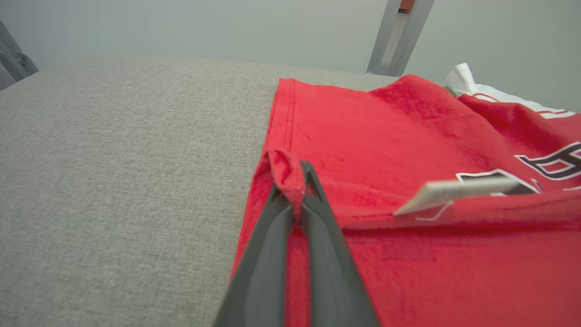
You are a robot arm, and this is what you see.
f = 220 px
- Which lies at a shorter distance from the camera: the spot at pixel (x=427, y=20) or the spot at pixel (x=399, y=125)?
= spot at pixel (x=399, y=125)
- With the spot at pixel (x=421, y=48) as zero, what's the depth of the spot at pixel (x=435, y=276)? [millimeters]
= -428
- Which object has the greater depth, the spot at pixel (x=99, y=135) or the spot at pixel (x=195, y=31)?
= spot at pixel (x=195, y=31)
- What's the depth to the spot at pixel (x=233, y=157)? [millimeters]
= 164
